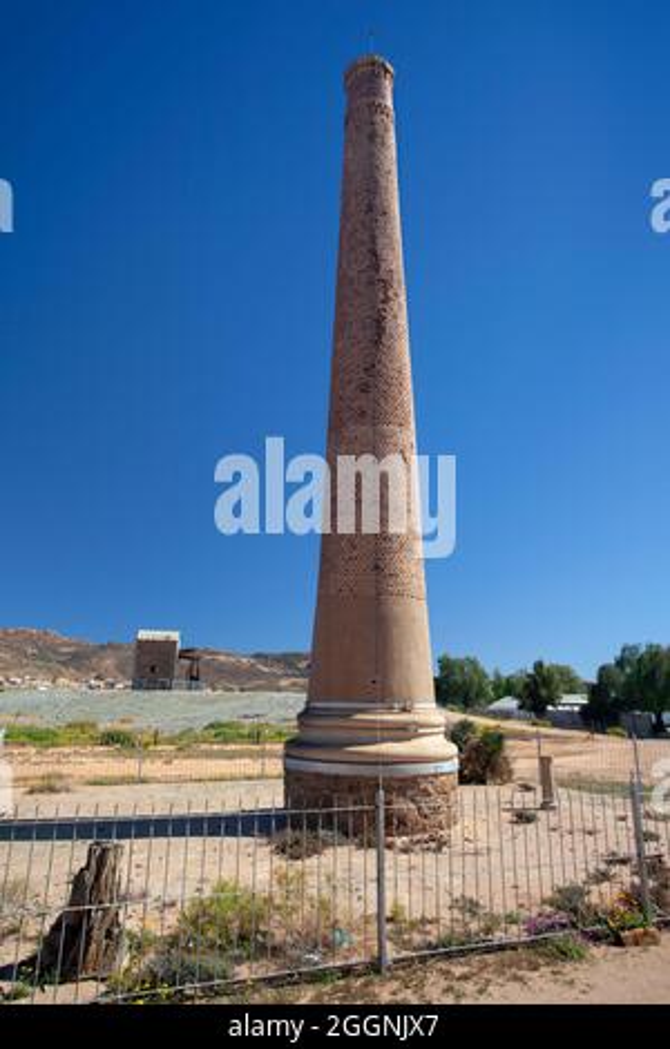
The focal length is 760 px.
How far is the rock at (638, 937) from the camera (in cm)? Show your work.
Edges: (621, 939), (659, 935)
Real span ≈ 32.8 cm
Span in pixels = √((659 − 621)² + (939 − 935)²) = 38 px
Depth = focal length × real span ÷ span in pixels = 760 × 32.8 ÷ 38 = 656.0 cm
